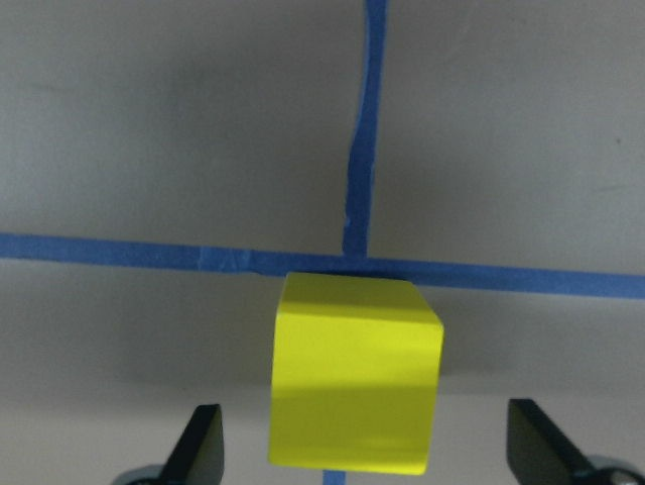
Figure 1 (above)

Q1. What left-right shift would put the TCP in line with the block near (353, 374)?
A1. Left by 0.4 cm.

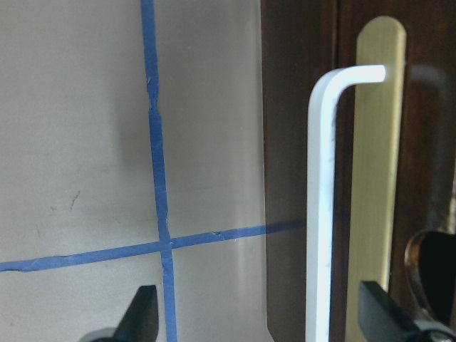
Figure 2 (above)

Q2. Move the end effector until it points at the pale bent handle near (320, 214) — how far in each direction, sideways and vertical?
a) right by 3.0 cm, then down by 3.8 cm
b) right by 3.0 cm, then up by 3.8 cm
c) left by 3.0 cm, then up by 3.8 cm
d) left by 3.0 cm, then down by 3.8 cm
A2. b

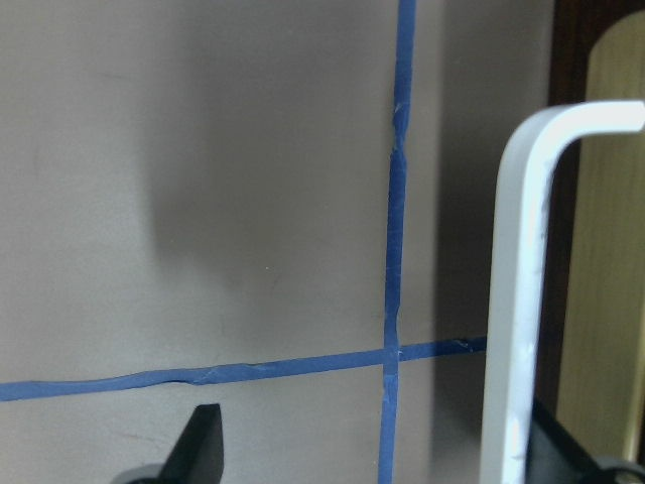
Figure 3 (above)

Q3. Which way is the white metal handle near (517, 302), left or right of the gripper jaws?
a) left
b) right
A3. b

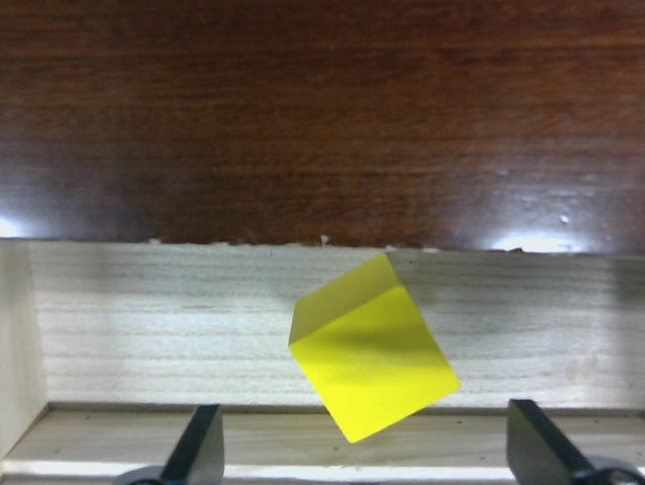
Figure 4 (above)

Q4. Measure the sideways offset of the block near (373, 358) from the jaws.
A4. Right by 0.6 cm.

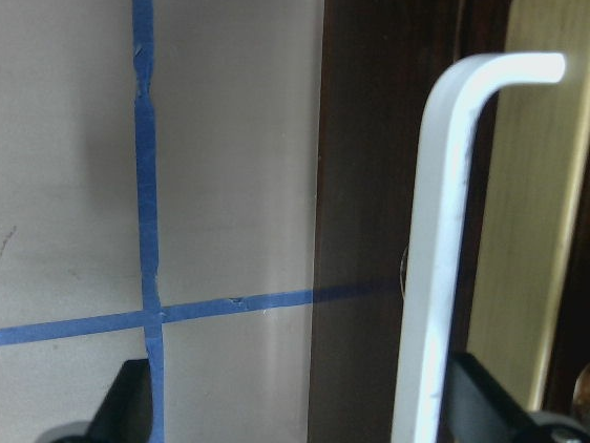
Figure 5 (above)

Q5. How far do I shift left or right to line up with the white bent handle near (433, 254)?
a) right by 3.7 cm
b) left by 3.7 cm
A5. a

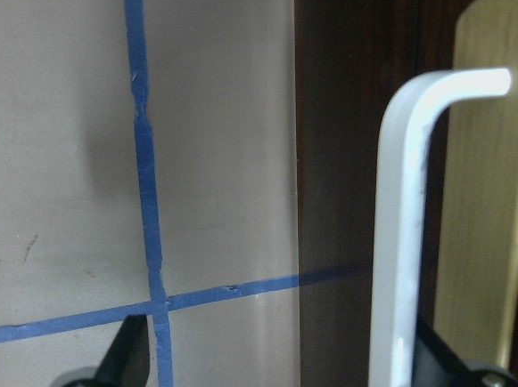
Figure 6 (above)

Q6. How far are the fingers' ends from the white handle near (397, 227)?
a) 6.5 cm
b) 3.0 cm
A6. a

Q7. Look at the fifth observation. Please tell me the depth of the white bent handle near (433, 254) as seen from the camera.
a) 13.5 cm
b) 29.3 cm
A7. a

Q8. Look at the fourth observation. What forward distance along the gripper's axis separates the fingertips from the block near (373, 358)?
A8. 1.9 cm.

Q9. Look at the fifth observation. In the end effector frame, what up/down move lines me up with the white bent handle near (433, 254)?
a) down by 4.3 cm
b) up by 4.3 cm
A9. b

